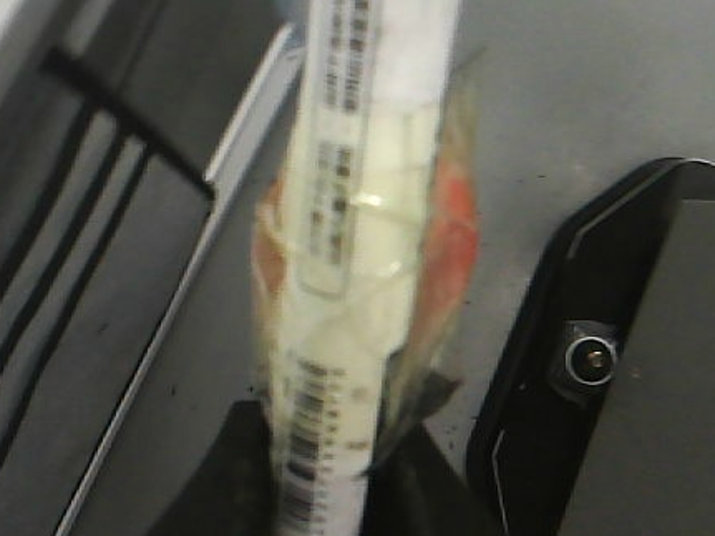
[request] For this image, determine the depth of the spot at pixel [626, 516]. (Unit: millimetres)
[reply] Around 709 mm
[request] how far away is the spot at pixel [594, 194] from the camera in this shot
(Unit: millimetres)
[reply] Around 1029 mm
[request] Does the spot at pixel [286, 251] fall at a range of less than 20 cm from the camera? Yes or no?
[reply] Yes
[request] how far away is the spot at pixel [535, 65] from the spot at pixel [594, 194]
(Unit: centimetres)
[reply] Around 18.3 cm
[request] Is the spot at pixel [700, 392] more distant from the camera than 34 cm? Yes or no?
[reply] Yes
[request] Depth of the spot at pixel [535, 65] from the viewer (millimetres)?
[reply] Around 1053 mm
